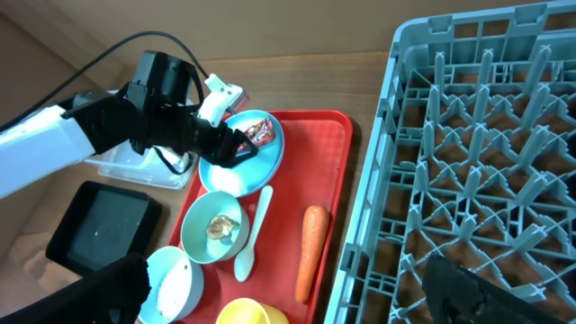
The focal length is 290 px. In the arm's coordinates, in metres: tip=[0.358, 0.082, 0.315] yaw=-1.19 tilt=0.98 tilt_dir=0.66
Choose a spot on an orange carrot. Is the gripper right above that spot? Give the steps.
Orange carrot: pixel (317, 219)
Spot straight below the gripper: (386, 304)
Error right in the image ≈ -0.075 m
Error up in the image ≈ 0.109 m
Image right, in the arm's axes = (cos(yaw), sin(yaw)) = (cos(-1.19), sin(-1.19)) = (0.372, -0.928)
Image up, in the arm's axes = (-sin(yaw), cos(yaw)) = (0.928, 0.372)
Move = error right × image right + error up × image up = -0.075 × (0.372, -0.928) + 0.109 × (0.928, 0.372) = (0.073, 0.110) m
New position = tip + move = (0.358, 0.082) + (0.073, 0.110) = (0.431, 0.192) m
Distance to move = √(0.073² + 0.110²) = 0.132 m
Lined up (within 0.02 m)? 0.132 ≥ 0.02, so no
